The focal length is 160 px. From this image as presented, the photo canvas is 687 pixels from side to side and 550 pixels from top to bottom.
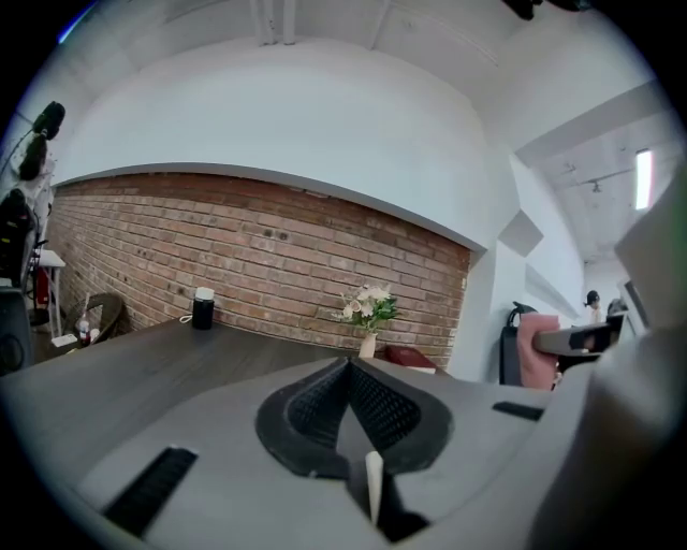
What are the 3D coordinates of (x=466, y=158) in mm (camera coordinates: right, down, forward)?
(754, -739, 736)

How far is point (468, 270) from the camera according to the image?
0.88 metres

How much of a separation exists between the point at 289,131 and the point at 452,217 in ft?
2.83

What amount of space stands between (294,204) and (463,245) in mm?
951

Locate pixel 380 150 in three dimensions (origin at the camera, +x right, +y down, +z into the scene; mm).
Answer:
(158, -574, 622)

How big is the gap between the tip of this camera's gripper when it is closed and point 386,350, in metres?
0.72

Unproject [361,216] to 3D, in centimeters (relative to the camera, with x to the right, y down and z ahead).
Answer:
(7.3, -28.8, 74.8)

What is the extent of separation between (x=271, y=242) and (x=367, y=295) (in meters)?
0.48

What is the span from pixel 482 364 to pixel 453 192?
939 millimetres

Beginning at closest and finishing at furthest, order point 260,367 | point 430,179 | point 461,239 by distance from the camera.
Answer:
point 260,367 → point 430,179 → point 461,239

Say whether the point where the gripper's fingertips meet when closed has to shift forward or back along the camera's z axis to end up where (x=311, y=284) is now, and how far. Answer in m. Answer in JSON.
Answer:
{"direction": "forward", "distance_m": 0.593}

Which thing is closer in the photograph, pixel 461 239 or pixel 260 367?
pixel 260 367

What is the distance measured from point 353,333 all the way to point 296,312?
28.1 centimetres

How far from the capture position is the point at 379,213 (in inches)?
30.17

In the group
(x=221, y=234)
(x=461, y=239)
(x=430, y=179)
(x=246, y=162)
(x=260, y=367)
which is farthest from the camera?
(x=461, y=239)

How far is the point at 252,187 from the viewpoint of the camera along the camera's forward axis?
649 mm

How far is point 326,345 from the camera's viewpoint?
0.71 meters

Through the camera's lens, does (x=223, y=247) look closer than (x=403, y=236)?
Yes

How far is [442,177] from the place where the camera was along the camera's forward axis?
689 mm

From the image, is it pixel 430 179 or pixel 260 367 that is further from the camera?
pixel 430 179

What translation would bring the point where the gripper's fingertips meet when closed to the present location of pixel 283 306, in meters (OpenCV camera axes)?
(-0.281, 0.081, 0.567)

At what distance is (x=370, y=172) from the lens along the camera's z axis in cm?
61.3

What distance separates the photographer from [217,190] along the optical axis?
61.3 centimetres

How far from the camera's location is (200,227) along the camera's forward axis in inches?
23.60

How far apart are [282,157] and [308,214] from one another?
26.8cm

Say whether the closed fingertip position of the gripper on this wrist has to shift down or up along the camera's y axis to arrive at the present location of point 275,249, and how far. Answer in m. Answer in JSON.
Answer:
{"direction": "up", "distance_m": 0.170}

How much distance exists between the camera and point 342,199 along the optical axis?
28.68 inches
